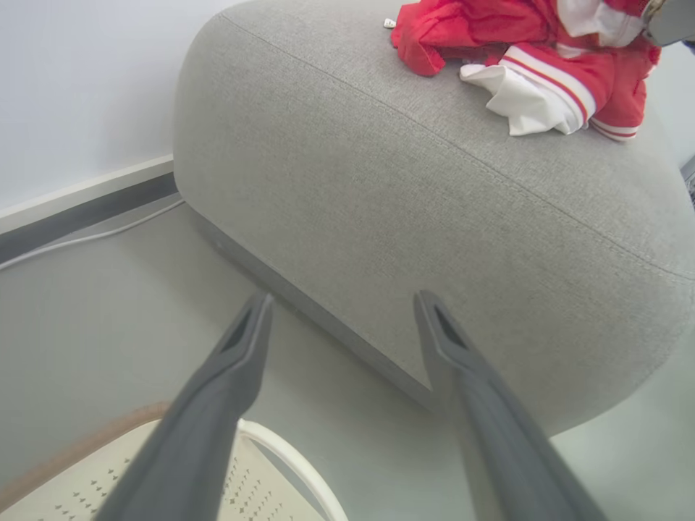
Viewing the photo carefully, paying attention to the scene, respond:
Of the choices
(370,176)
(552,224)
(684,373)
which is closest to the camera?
(552,224)

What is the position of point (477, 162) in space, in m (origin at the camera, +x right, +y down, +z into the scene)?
(0.096, -0.073, 0.260)

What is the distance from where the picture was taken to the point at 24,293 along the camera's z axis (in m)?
0.413

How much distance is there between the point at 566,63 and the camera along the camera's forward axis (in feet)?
0.855

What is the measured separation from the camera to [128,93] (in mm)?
446

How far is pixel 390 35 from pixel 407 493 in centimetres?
48.1

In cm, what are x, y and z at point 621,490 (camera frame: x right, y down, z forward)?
(38.0, 32.0, 47.8)

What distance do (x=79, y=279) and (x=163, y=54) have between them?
311 mm

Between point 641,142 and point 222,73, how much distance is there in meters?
0.407

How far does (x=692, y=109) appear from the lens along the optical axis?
1.055 m

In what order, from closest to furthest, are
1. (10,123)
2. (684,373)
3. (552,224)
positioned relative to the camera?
(552,224) < (10,123) < (684,373)

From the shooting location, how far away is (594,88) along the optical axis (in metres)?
0.257

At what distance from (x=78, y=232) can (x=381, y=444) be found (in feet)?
1.623

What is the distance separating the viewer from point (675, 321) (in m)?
0.248

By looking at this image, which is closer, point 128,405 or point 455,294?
point 455,294

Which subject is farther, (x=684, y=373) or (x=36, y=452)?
(x=684, y=373)

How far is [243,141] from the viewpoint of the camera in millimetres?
339

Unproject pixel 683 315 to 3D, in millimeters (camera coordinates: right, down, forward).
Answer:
(244, 40, 248)

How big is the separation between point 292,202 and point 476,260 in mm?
175

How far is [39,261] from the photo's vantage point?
0.445 metres

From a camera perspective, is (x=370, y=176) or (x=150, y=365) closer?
(x=370, y=176)

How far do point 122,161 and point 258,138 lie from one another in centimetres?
30.6

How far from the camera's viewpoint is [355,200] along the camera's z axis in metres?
0.302
